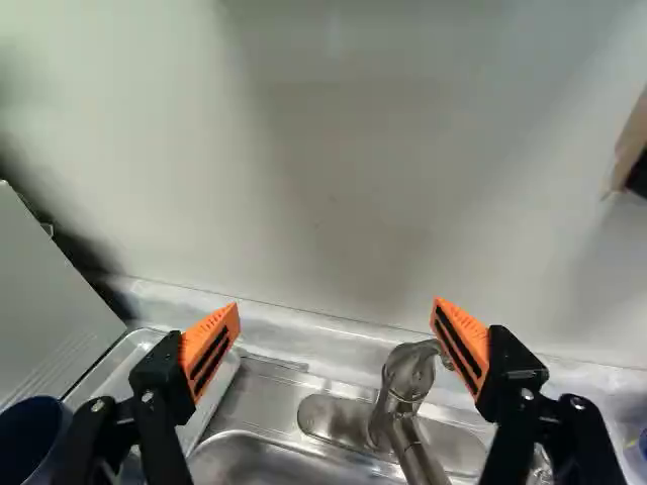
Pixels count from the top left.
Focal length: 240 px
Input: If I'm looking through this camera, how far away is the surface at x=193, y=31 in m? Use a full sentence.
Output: The depth of the surface at x=193, y=31 is 0.196 meters.
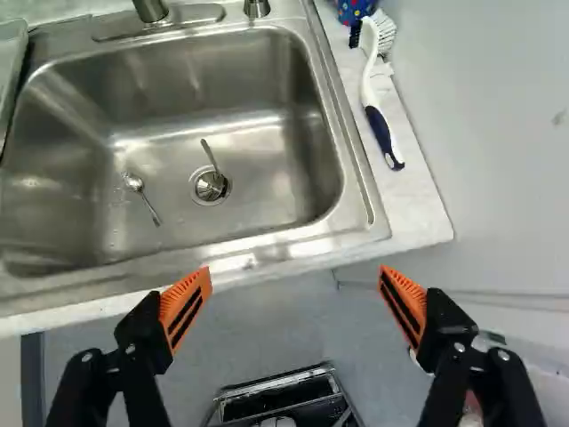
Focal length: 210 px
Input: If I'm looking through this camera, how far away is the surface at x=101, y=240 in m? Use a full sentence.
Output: The depth of the surface at x=101, y=240 is 0.443 meters.
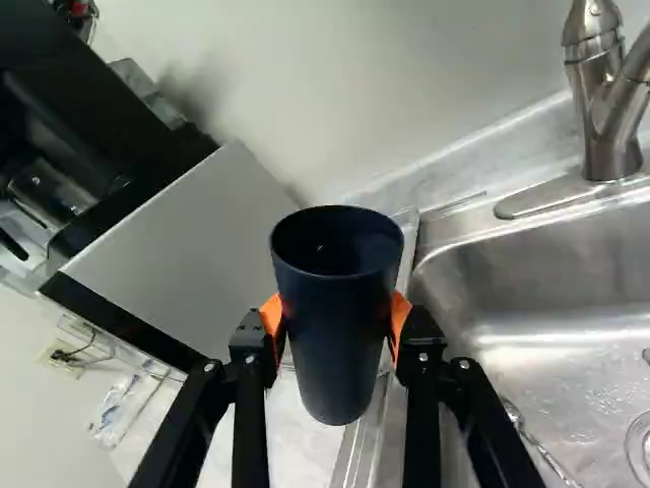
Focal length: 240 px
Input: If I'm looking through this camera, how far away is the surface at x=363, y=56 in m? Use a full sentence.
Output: The depth of the surface at x=363, y=56 is 0.375 meters.
